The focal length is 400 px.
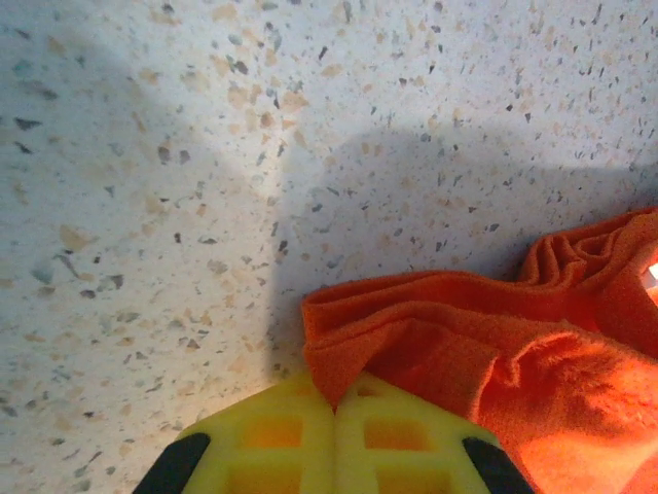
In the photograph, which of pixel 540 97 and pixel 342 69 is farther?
pixel 540 97

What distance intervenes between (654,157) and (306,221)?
5.79 inches

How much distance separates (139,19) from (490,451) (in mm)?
83

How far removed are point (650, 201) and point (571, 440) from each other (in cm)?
11.4

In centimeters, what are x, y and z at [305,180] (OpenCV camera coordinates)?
(-0.5, -1.3, 8.0)

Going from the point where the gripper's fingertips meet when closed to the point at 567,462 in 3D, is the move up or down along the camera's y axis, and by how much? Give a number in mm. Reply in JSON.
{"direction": "down", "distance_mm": 19}

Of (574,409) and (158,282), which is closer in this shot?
(158,282)

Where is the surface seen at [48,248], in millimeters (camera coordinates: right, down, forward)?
(-43, 0, 61)

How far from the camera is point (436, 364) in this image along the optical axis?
0.086 metres

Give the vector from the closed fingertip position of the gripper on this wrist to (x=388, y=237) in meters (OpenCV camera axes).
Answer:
(0.013, -0.036, 0.001)

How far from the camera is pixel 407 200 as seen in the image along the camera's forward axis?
0.094 m

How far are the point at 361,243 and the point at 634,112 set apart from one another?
4.54 inches

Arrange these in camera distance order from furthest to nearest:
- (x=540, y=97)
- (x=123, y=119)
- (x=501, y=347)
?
(x=540, y=97), (x=501, y=347), (x=123, y=119)

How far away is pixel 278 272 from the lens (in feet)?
0.269

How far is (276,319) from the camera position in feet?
0.278

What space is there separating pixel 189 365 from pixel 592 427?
0.302ft

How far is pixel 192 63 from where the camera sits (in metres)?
0.064

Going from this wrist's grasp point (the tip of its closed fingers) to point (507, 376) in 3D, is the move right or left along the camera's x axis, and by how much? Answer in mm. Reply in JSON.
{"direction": "right", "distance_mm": 37}

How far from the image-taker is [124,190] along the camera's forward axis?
64 millimetres

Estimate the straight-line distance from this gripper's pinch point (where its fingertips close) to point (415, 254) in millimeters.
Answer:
39

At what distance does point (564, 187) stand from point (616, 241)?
0.023 meters

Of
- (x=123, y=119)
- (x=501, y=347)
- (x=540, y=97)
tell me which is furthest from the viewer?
(x=540, y=97)

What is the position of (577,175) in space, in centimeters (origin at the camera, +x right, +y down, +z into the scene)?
(8.0, -2.3, 12.7)

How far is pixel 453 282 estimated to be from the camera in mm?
100

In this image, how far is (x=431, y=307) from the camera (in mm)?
90

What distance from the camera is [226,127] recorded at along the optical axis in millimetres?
70
